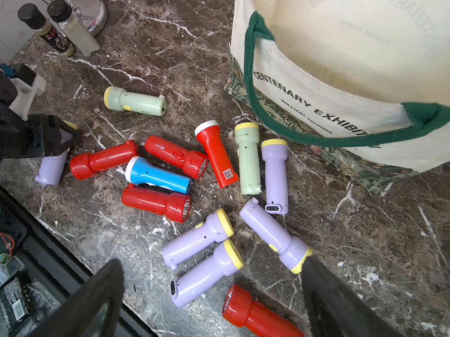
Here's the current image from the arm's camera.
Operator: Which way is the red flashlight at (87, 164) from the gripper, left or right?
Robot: left
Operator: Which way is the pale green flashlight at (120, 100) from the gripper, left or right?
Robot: left
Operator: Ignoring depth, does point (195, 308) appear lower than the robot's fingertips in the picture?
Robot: yes
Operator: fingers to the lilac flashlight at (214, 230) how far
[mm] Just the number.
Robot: 247
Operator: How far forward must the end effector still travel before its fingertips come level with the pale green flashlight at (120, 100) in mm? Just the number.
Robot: 354
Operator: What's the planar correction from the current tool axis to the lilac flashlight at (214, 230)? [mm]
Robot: 1 to the right and 166 down
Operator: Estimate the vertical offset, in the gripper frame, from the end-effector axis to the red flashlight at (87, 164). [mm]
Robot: 103 down
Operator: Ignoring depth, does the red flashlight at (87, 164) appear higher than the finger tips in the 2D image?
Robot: yes
